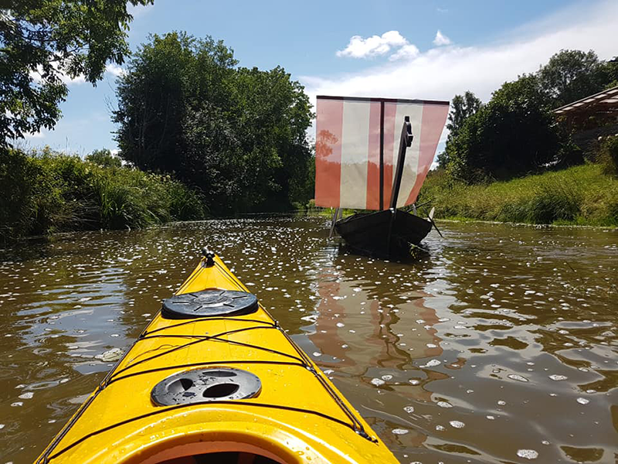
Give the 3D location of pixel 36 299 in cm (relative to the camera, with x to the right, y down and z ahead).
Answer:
(-405, 101, 613)

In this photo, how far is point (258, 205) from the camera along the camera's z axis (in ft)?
126

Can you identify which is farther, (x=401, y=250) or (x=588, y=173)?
(x=588, y=173)

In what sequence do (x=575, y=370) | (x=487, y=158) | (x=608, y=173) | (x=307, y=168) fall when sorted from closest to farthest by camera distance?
1. (x=575, y=370)
2. (x=608, y=173)
3. (x=487, y=158)
4. (x=307, y=168)

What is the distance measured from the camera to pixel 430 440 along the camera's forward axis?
2500 millimetres

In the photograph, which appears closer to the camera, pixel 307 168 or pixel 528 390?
pixel 528 390

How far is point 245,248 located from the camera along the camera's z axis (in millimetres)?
11828

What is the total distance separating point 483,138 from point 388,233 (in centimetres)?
2206

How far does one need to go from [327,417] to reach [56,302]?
554cm

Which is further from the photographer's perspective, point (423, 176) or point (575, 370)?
point (423, 176)

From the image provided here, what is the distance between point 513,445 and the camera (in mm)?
2426

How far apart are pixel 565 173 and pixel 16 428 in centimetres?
2466

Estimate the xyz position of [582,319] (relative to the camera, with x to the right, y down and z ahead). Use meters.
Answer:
(3.11, 1.00, 4.70)

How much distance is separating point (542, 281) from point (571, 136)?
81.8ft

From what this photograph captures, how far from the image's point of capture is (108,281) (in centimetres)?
734

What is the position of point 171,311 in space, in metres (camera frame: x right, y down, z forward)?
(-1.14, 0.66, 3.41)

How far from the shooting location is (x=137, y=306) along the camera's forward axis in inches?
221

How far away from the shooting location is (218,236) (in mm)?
15281

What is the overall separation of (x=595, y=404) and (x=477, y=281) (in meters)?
4.30

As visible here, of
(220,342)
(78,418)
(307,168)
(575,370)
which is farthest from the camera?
(307,168)

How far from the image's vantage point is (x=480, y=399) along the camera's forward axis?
2.98 metres

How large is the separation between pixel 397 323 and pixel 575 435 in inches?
95.0

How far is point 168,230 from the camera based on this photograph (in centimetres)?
1742
